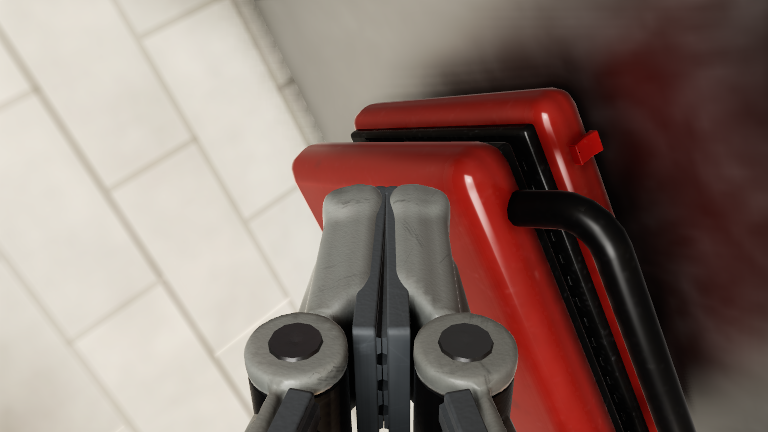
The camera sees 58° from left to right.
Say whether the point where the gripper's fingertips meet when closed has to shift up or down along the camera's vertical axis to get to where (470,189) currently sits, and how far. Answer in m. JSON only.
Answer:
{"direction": "up", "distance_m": 0.026}

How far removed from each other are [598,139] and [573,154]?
1.9 centimetres

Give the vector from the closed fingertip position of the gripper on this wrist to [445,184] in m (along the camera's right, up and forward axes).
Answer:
(0.035, 0.029, 0.267)

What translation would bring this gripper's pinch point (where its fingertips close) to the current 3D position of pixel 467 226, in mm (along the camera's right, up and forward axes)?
(48, 5, 273)

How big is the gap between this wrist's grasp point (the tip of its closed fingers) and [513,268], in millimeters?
290

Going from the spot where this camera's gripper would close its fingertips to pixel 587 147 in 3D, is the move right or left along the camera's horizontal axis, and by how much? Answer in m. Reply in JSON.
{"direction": "right", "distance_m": 0.125}

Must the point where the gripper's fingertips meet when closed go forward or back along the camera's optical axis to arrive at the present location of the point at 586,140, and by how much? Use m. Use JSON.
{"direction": "forward", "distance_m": 0.293}

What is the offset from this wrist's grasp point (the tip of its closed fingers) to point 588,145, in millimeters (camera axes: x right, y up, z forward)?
(126, 55, 295)

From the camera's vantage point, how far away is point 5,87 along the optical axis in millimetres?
585

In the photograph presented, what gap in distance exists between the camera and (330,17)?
61.3cm

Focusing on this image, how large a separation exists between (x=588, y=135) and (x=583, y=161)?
1.6cm

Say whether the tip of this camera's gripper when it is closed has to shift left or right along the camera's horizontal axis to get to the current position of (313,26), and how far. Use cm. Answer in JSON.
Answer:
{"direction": "left", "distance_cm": 6.5}

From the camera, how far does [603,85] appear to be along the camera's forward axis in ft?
1.42

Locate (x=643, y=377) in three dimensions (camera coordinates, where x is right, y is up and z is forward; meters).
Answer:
(0.150, -0.093, 0.404)

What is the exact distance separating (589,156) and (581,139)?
1.2cm

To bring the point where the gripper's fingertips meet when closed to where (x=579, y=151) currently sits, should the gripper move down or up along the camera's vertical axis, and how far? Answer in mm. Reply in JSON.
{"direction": "up", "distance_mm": 50}

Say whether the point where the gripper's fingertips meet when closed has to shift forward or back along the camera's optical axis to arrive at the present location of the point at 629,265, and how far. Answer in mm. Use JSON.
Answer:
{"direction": "forward", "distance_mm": 236}

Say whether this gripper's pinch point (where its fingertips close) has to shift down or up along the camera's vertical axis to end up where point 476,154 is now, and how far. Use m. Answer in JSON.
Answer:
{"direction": "up", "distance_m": 0.046}

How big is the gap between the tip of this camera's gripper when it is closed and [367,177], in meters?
0.34

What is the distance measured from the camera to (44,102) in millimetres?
603
